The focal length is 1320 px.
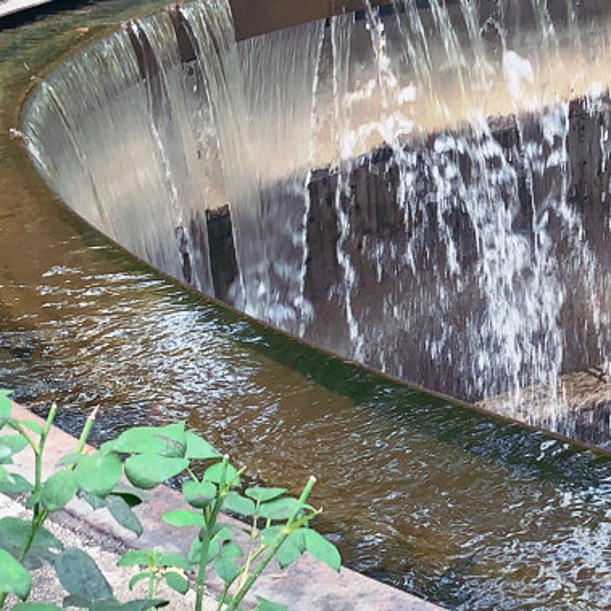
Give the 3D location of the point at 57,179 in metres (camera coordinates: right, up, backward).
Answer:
(-0.81, 0.41, -4.27)

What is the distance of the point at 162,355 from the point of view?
2.64 m

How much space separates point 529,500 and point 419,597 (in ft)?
1.23

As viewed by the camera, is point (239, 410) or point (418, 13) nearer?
point (239, 410)

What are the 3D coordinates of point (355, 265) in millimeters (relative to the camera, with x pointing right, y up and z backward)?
(302, 247, -8056)

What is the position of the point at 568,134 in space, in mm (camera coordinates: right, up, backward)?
(1893, 1237, -9618)

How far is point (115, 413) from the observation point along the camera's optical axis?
239cm

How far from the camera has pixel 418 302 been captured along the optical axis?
27.9 feet

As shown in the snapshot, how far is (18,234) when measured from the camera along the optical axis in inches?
130

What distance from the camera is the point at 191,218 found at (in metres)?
6.09

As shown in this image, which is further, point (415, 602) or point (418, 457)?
point (418, 457)

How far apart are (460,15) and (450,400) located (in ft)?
20.4

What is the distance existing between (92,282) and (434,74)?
571cm

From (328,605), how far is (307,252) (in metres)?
6.01

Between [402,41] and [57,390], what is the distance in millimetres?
5923

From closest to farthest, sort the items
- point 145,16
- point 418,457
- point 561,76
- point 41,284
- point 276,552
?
point 276,552, point 418,457, point 41,284, point 145,16, point 561,76

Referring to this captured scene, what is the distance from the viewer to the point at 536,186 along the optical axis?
9.39 m

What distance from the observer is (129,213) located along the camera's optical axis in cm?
530

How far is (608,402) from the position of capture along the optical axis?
32.8 feet

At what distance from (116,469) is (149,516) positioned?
0.86m

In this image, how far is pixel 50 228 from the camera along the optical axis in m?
3.35

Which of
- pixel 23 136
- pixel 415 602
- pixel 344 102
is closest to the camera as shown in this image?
pixel 415 602

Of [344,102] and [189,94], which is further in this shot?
[344,102]
